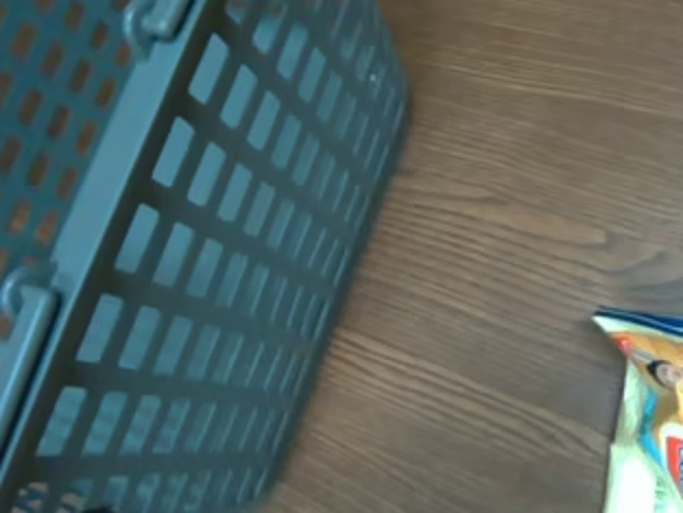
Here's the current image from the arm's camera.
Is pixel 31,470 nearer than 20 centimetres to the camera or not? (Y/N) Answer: N
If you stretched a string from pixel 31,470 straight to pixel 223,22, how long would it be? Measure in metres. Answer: They're about 0.178 metres apart.
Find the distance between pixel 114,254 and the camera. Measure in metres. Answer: Somewhere near 0.267 metres.
